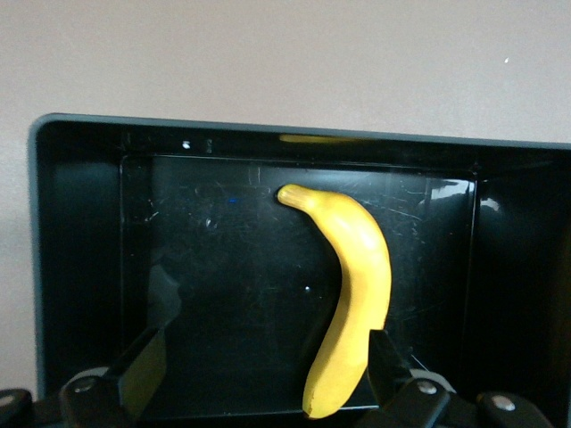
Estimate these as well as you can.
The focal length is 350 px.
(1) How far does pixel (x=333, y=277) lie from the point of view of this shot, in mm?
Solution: 294 millimetres from the camera.
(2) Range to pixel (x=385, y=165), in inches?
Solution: Estimated at 11.4 inches.
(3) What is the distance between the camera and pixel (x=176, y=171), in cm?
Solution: 27.0 centimetres from the camera.
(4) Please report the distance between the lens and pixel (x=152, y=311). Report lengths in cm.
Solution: The camera is 27.7 centimetres from pixel (x=152, y=311).
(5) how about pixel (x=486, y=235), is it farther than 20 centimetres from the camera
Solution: yes
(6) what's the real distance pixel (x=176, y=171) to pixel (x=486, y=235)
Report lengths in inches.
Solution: They're about 10.4 inches apart.
